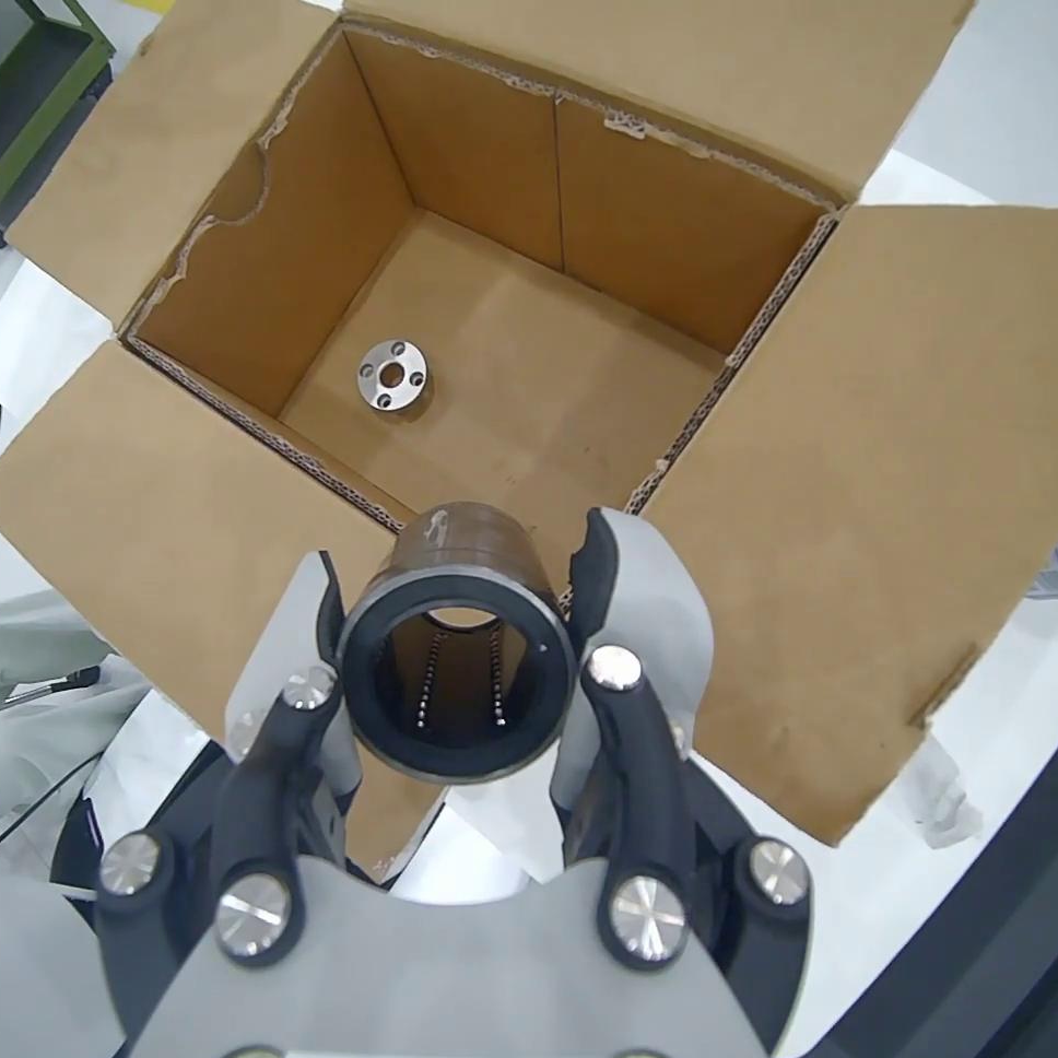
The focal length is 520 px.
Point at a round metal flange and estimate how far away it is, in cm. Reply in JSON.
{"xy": [390, 378], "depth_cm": 40.8}
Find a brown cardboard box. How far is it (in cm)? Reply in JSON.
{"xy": [600, 210], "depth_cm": 30.9}
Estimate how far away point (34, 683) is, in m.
0.760
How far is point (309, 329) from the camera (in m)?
0.412
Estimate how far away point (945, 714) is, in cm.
31.6
